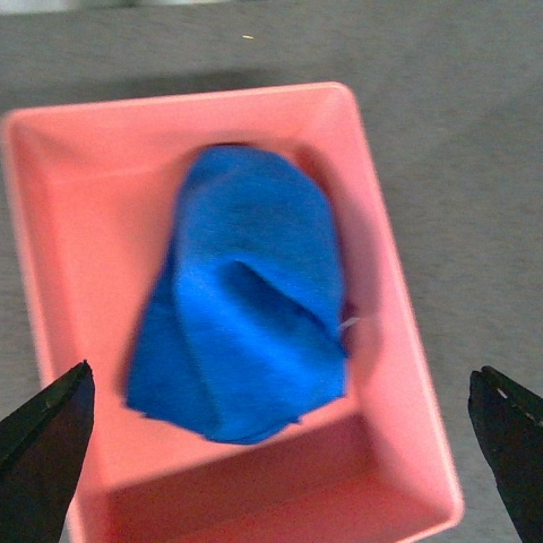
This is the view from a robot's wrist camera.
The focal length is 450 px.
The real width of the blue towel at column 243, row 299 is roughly 0.146 m.
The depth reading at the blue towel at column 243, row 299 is 0.288 m.
